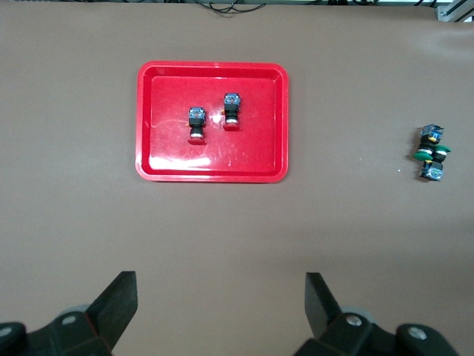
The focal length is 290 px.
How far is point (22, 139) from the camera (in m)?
0.643
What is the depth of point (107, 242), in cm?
64.1
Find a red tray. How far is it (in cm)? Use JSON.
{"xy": [249, 155], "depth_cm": 65.8}
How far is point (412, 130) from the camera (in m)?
0.671
